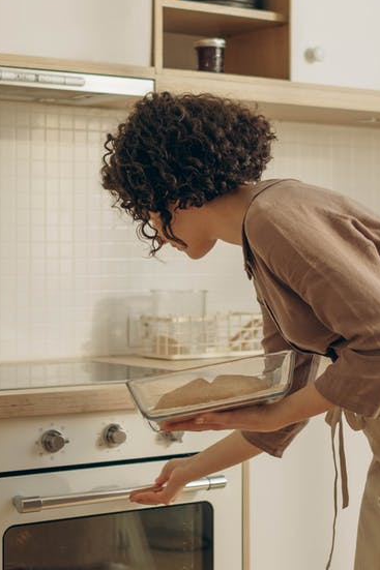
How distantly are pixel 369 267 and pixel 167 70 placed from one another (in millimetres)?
1267

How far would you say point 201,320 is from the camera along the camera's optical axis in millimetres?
3042

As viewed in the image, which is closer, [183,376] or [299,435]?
[183,376]

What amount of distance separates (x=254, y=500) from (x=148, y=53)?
100cm

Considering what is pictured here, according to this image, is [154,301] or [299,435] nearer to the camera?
[299,435]

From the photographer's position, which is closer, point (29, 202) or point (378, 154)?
point (29, 202)

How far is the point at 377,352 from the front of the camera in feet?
5.20

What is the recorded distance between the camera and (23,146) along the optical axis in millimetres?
3021

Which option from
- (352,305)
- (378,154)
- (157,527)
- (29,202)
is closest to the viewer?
(352,305)

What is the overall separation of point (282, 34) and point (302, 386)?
4.29 feet

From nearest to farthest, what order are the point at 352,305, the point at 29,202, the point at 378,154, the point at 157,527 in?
the point at 352,305 < the point at 157,527 < the point at 29,202 < the point at 378,154

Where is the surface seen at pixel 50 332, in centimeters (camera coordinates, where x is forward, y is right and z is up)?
(307, -33, -11)

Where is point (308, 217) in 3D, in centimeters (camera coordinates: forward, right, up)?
(171, 16, 9)

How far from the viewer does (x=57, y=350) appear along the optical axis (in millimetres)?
3077

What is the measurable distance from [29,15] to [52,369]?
0.76m

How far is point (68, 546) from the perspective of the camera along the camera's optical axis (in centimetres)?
240

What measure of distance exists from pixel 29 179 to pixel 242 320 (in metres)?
0.62

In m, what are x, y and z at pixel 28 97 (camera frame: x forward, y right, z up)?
(2.85, -0.36, 0.42)

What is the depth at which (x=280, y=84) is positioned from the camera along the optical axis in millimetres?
2984

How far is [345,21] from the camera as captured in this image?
309 centimetres

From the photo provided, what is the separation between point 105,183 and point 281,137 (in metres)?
1.54

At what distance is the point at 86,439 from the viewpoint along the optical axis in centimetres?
240

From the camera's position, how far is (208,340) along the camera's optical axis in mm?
3049
